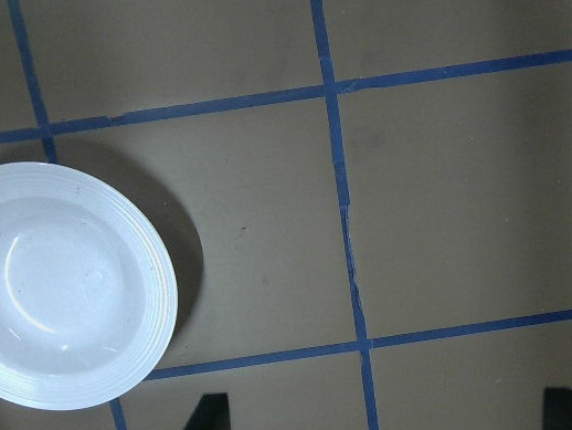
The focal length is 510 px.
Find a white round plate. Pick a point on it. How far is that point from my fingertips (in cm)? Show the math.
Where the fingertips would meet: at (382, 401), depth ≈ 16.0 cm
White round plate: at (67, 284), depth ≈ 46.1 cm
Ahead = object depth − fingertip depth = 46.1 − 16.0 = 30.1 cm
Right of the fingertips ≈ -26.1 cm
Down from the fingertips ≈ 0.3 cm
Straight-line distance = √(ahead² + right² + down²) = √(30.1² + (-26.1)² + 0.3²) = 39.8 cm
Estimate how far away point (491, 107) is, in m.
0.448
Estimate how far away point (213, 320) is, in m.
0.481
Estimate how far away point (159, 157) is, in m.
0.445
